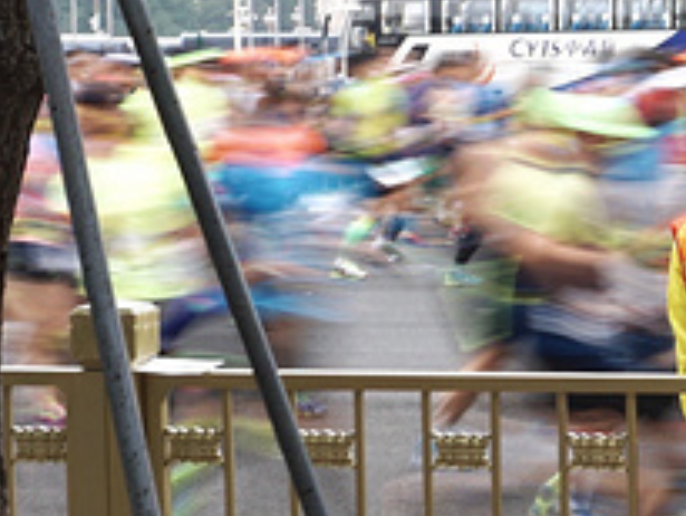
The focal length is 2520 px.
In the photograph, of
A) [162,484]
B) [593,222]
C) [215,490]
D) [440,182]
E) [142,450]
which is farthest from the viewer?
[440,182]

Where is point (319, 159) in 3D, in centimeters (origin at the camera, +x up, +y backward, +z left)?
(46, -1184, 11)

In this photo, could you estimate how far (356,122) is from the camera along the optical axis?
46.0ft

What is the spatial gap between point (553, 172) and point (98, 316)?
570 centimetres

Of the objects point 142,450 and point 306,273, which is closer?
point 142,450

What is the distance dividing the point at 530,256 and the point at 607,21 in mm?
38946

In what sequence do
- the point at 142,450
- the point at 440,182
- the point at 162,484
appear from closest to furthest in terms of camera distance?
the point at 142,450
the point at 162,484
the point at 440,182

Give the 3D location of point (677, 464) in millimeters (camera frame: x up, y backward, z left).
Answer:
(-613, -7445, -992)

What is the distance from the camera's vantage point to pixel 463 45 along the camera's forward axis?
46.6 meters

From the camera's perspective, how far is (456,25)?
161ft

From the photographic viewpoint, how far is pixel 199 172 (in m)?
4.30

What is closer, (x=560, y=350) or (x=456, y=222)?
(x=560, y=350)

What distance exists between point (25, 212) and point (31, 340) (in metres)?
0.99

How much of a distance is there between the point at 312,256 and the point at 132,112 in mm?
2182

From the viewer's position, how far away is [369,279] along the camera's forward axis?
732 inches

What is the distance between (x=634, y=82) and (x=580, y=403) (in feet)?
31.0

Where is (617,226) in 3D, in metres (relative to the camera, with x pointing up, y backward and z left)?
(0.11, -8.99, -0.98)

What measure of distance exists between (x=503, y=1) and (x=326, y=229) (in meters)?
38.7

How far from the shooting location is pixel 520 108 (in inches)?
467

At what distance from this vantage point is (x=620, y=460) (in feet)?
16.7

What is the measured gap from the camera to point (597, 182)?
942 centimetres

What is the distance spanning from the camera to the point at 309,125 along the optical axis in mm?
13220

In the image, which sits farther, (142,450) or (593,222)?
(593,222)
